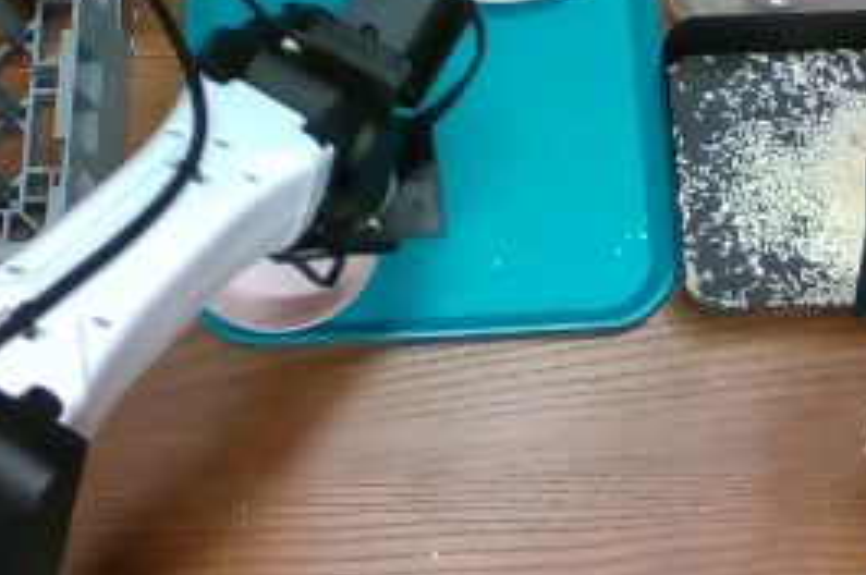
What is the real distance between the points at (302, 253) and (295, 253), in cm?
0.4
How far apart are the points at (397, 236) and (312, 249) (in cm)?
4.4
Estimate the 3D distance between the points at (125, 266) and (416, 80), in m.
0.23
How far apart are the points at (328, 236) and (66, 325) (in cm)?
30.4
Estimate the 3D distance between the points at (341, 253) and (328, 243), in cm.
1.2
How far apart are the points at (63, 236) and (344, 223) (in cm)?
24.5
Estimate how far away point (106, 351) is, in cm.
46.9
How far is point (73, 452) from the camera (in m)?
0.43
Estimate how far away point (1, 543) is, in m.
0.42
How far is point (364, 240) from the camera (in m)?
0.77
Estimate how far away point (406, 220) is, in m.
0.77
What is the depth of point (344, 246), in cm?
76.8
